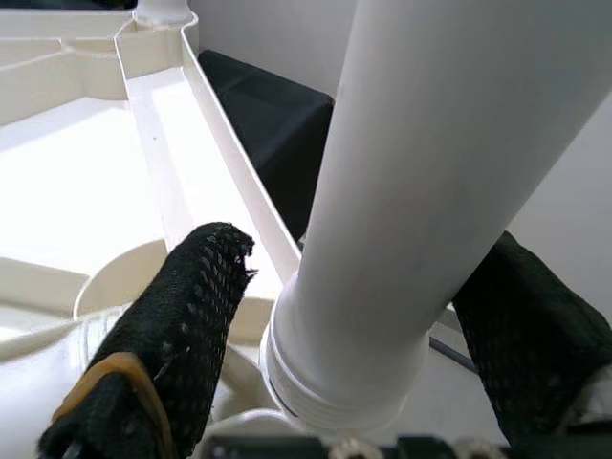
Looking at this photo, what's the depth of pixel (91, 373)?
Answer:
about 5.5 centimetres
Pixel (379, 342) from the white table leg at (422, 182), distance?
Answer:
about 3.8 centimetres
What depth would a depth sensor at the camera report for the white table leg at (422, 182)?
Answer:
about 5.6 centimetres
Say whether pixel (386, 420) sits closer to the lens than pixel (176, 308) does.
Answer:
no
